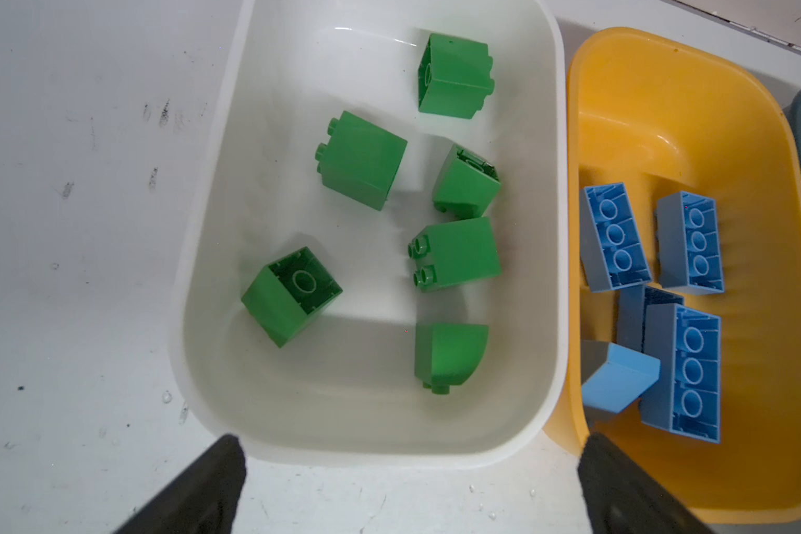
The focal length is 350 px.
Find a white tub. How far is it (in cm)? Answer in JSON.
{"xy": [323, 449], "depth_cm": 13.0}
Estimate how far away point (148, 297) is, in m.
0.18
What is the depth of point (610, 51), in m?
0.21
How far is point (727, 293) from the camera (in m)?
0.24
